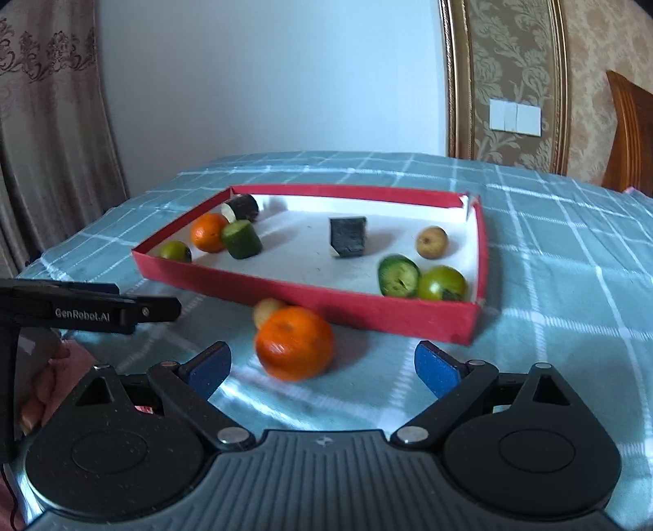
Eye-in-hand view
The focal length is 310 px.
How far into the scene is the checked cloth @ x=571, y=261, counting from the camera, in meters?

Maybe 0.238 meters.

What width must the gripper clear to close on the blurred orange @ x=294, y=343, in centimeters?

It measures about 4.4 centimeters.

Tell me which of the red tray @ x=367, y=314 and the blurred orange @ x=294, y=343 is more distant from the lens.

That's the red tray.

